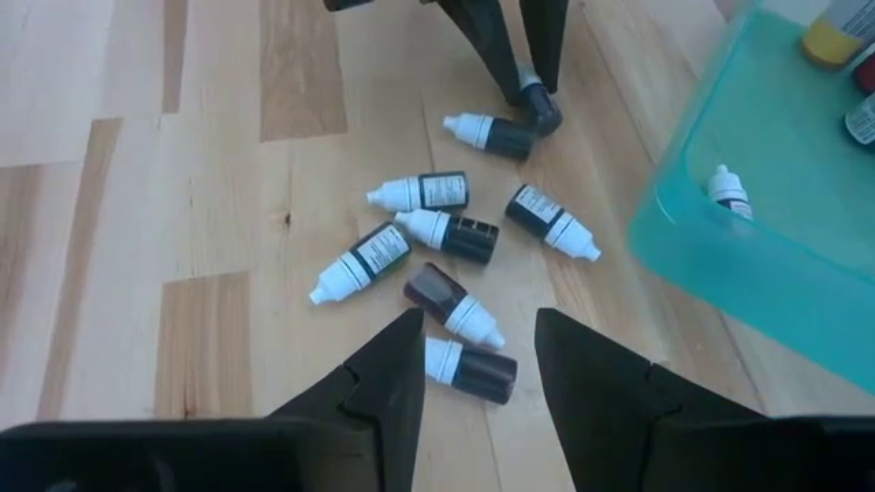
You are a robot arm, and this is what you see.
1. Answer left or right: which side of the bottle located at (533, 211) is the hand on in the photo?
left
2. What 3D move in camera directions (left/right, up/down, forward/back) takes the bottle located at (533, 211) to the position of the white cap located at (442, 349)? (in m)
0.043 to the left; 0.058 down; 0.027 back
